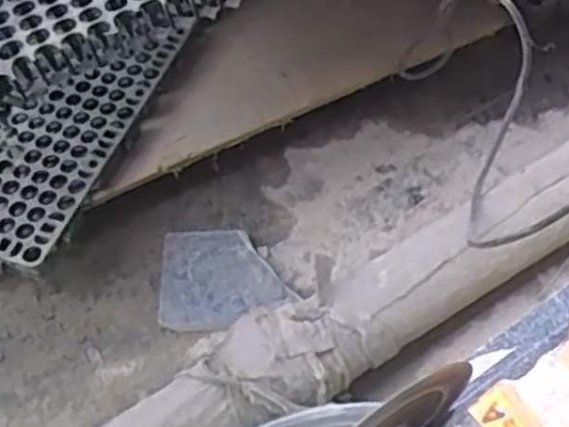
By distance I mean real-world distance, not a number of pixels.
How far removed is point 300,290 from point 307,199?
11.9 centimetres

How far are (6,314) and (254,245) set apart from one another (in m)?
0.28

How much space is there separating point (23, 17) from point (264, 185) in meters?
0.35

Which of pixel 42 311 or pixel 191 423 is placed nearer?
pixel 191 423

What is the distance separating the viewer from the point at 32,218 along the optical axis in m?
0.81

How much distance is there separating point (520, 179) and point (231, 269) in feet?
1.06

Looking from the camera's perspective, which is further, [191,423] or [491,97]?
[491,97]

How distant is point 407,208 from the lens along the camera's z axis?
874 millimetres

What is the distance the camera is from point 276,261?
84.5cm

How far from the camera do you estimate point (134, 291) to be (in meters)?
0.84

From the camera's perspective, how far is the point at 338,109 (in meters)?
0.92

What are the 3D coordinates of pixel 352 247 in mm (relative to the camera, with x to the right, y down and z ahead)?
(76, 39, 847)

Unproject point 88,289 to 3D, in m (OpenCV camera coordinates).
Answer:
(-0.215, 0.083, 0.839)

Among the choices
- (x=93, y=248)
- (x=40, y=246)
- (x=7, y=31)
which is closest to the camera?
(x=7, y=31)

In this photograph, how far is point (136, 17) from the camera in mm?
618

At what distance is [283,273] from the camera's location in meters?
0.84

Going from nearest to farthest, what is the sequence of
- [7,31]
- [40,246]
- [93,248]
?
[7,31]
[40,246]
[93,248]

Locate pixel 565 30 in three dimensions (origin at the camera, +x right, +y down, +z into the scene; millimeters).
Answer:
(376, -244, 993)

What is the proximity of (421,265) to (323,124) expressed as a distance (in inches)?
10.24

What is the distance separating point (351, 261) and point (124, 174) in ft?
0.89

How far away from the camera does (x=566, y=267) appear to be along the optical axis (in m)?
0.81

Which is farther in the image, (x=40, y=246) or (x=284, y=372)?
(x=40, y=246)

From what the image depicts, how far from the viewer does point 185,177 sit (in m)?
0.88
